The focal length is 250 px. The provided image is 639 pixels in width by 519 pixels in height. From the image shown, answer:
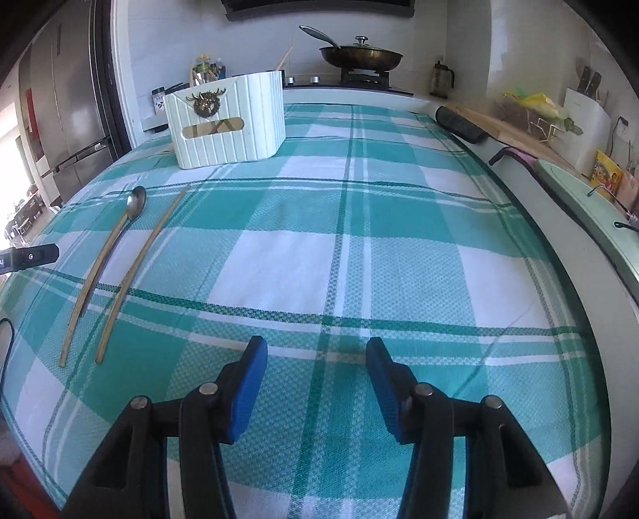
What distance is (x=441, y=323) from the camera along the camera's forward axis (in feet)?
0.441

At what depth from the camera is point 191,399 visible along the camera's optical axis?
6.6 centimetres

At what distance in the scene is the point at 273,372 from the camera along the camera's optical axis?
118 mm

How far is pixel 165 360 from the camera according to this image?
0.119 m

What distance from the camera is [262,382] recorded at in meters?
0.115

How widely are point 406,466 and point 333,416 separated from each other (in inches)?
1.75

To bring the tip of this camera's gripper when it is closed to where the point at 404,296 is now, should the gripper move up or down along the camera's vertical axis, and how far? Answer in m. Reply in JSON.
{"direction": "up", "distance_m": 0.024}

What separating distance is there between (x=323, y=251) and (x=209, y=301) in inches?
3.43

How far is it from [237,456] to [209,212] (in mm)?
209

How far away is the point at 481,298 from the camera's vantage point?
5.67 inches

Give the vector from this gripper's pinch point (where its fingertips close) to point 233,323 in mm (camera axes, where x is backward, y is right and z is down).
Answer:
(-9, -50, -9)

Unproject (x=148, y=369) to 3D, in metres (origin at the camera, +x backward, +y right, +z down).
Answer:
(-0.114, -0.099, 0.056)

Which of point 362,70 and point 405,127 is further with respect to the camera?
point 362,70

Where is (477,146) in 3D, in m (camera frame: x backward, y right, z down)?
(-0.304, 0.272, -0.218)

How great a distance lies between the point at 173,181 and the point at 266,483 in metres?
0.351

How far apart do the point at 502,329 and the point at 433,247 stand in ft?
0.277

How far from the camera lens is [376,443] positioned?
0.092m

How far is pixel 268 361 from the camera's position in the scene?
0.123 metres

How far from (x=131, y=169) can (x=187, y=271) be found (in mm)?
406

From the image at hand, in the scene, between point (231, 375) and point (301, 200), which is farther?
point (301, 200)

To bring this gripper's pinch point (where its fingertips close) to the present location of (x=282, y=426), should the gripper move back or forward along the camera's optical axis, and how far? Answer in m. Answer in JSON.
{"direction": "back", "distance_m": 0.030}

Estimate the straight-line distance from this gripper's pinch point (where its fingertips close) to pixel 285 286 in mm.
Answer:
46

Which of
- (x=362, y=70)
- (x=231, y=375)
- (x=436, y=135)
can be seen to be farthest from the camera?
(x=362, y=70)

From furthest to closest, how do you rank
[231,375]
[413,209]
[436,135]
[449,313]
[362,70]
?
[362,70], [436,135], [413,209], [449,313], [231,375]

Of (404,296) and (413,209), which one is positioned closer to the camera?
(404,296)

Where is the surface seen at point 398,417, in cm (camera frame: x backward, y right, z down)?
(-6.6, 2.6, 4.5)

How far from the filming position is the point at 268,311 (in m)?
0.144
